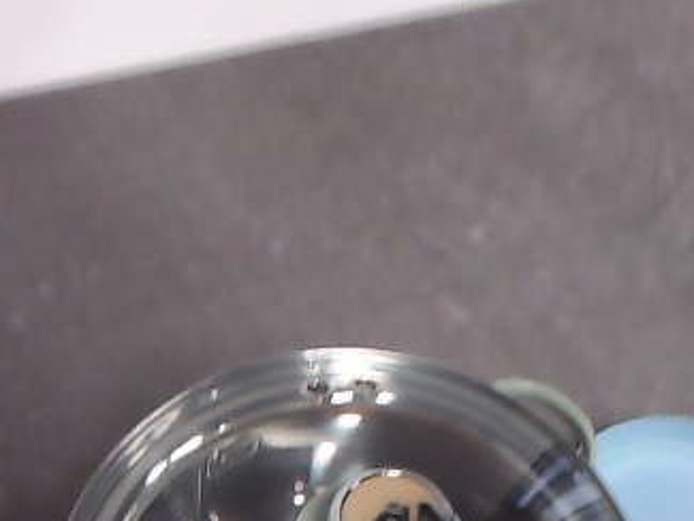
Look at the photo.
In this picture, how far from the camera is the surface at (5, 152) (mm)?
Roughly 756 mm.

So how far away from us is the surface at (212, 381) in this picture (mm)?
Roughly 440 mm.

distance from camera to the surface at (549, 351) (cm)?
Roughly 67.3 cm.

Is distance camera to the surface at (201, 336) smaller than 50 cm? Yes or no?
No.

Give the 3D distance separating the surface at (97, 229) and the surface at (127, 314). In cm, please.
Roughly 8.5 cm.

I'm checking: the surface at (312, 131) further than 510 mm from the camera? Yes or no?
Yes.

